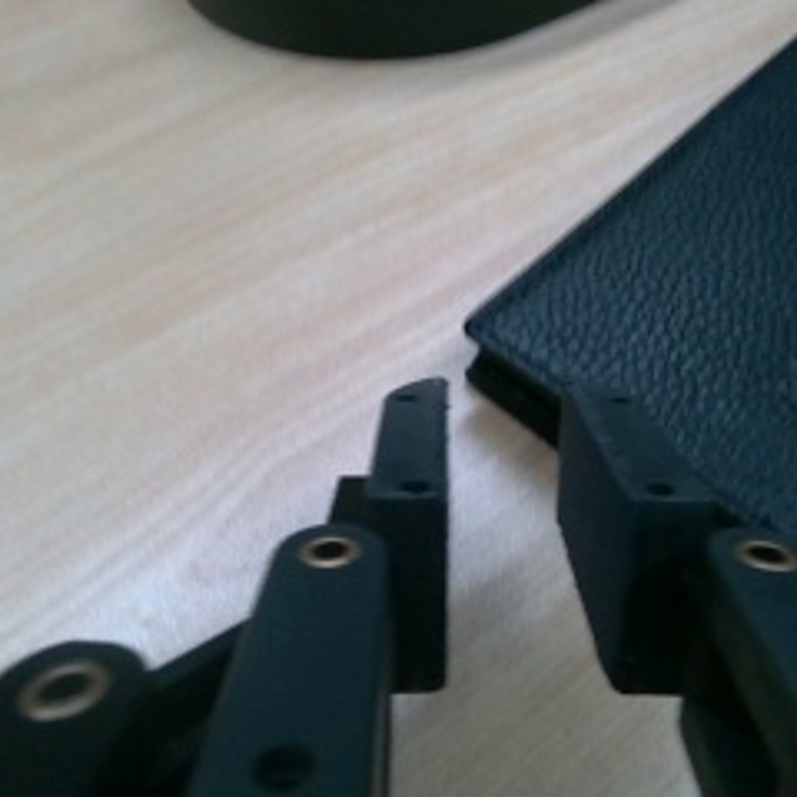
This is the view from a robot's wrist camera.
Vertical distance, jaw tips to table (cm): 2.2
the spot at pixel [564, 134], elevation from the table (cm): 0.0
